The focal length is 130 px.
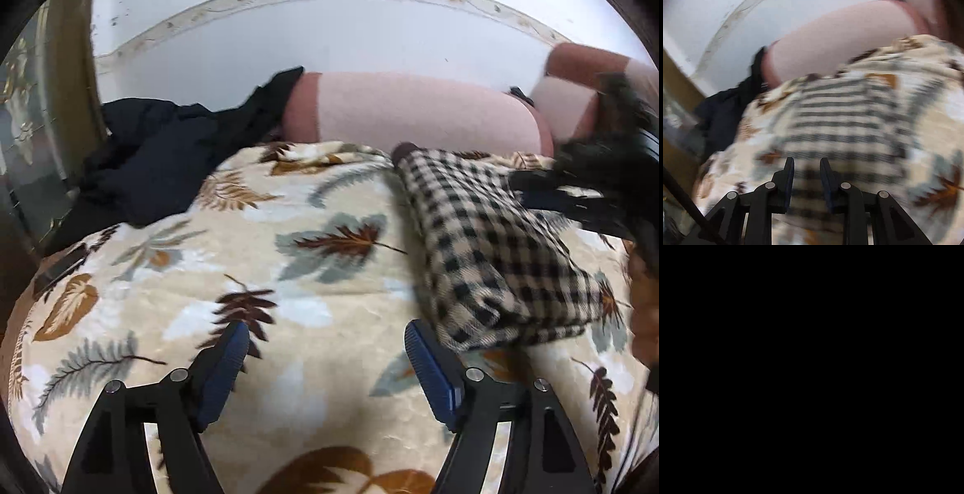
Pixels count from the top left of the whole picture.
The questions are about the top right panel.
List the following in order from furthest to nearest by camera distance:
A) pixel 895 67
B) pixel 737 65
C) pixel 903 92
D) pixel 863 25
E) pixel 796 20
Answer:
pixel 737 65 → pixel 796 20 → pixel 863 25 → pixel 895 67 → pixel 903 92

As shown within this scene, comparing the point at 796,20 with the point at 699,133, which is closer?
the point at 796,20

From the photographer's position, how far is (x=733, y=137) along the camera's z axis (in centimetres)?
48.6

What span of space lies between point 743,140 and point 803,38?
0.48m

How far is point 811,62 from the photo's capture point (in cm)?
46.6

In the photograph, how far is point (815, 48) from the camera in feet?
1.43

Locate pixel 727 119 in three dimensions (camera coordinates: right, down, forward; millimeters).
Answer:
(-387, -18, 483)

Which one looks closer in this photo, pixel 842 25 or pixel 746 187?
pixel 746 187

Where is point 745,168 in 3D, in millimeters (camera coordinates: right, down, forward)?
(-209, 144, 337)

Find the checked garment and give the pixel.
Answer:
[839,122]

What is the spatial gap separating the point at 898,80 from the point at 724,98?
2.352 ft

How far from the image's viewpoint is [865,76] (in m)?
0.34

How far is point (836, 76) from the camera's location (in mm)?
429

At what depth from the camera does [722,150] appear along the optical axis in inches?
19.68

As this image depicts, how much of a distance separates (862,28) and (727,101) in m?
0.66

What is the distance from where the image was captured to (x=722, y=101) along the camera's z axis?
0.51 meters

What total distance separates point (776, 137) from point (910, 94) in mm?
376

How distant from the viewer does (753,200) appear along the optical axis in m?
0.06
